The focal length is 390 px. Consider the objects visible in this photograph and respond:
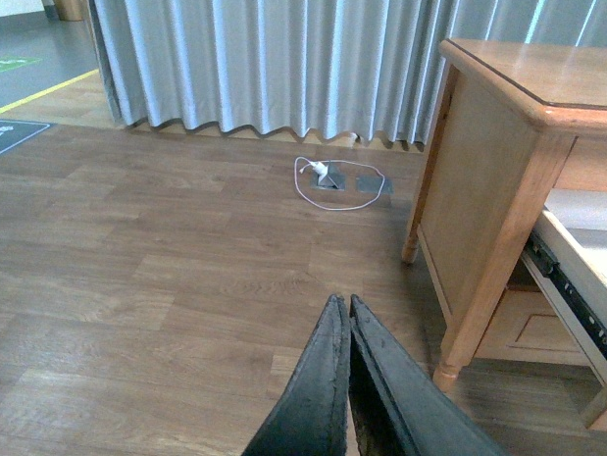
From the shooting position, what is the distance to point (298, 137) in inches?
65.49

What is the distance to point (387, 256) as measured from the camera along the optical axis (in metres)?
1.04

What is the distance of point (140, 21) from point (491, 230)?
1.43 m

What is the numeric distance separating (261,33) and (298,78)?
0.21m

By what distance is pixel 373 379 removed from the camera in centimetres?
7.2

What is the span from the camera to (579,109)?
1.255 feet

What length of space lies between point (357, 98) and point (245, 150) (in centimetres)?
49.4

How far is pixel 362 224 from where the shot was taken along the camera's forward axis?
3.823ft

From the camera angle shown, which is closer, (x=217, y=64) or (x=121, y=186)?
(x=121, y=186)

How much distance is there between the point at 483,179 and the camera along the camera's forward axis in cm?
53.9

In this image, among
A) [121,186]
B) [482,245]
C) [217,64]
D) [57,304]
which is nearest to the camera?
[482,245]

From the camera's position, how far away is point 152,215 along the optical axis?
114.3 cm

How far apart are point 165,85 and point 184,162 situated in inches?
14.33

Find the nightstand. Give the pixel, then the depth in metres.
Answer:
(496,121), 0.505 metres

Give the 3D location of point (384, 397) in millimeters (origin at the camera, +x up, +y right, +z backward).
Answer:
(-29, 14, -67)

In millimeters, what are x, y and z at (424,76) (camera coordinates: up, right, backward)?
(554, 442, -1441)

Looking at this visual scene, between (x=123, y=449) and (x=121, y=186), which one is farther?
(x=121, y=186)

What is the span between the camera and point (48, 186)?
4.115ft
